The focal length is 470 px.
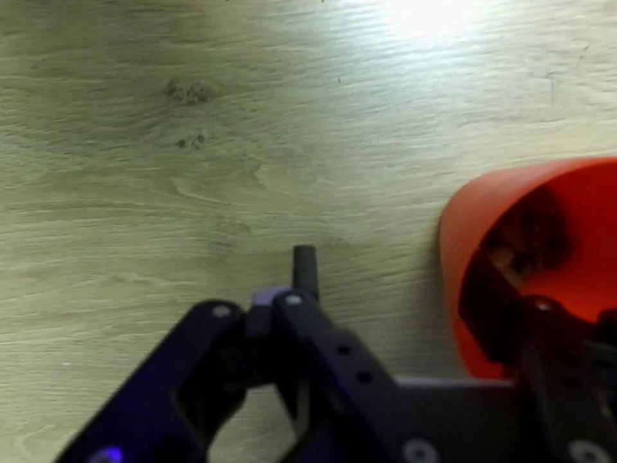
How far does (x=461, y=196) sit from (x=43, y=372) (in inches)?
11.32

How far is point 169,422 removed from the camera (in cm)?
8.2

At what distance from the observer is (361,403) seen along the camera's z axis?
8.1 centimetres

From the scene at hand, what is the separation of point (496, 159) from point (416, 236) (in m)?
0.057

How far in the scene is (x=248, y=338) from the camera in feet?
0.379

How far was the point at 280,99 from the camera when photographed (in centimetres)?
25.9

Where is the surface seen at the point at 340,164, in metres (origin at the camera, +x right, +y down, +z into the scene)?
(0.017, -0.037, 0.261)

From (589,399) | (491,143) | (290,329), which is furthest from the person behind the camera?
(491,143)

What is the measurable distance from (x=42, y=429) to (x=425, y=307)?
272 millimetres

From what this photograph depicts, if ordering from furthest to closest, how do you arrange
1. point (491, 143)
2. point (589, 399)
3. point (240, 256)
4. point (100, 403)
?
point (100, 403) → point (240, 256) → point (491, 143) → point (589, 399)

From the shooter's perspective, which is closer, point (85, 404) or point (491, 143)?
point (491, 143)

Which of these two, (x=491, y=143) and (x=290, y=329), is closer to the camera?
(x=290, y=329)

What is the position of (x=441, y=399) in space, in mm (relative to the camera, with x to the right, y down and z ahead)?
(26, 33, 93)

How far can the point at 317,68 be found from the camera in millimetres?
253

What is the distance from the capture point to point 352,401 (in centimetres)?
8.2

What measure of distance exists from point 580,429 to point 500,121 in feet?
0.660

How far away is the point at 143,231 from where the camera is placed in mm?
283

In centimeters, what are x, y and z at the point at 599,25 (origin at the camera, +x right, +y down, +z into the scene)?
(14.1, -10.0, 23.4)

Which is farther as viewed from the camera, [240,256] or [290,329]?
[240,256]

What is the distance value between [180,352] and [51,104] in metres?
0.238

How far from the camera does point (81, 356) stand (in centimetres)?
30.6

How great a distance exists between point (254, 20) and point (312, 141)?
71 millimetres

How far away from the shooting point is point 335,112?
25.6 centimetres
